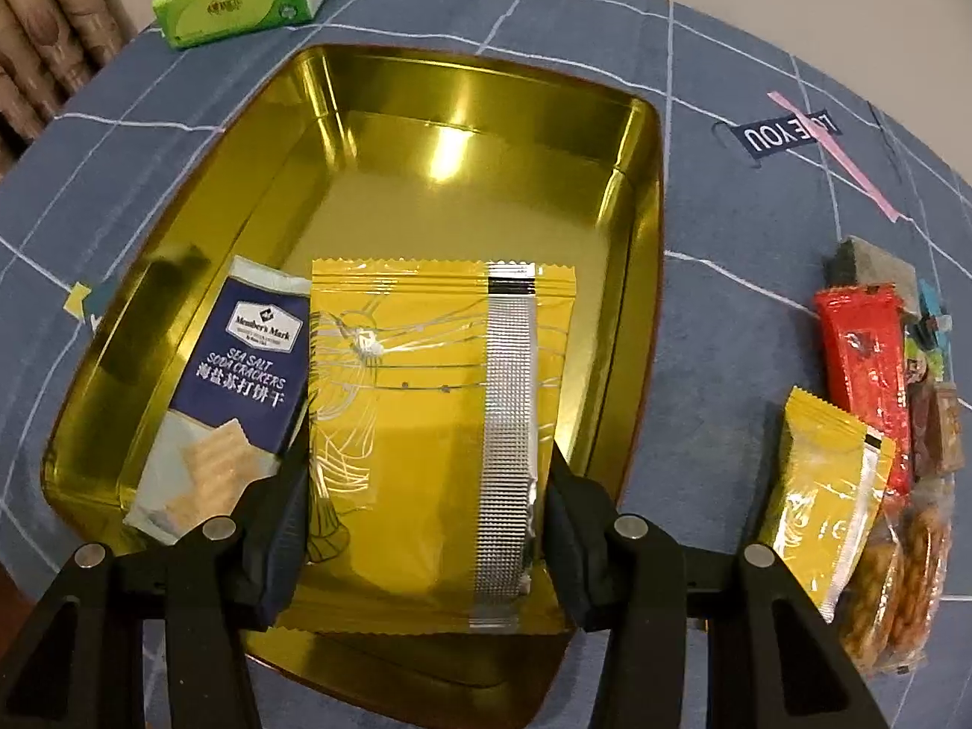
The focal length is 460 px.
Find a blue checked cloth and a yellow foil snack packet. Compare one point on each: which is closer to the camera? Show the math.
Blue checked cloth: pixel (751, 233), depth ≈ 19.0 cm
Yellow foil snack packet: pixel (436, 365), depth ≈ 11.0 cm
Compare the depths: 11.0 < 19.0
Answer: yellow foil snack packet
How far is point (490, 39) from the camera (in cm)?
26.7
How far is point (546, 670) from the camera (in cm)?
8.8
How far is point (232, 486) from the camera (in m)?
0.142
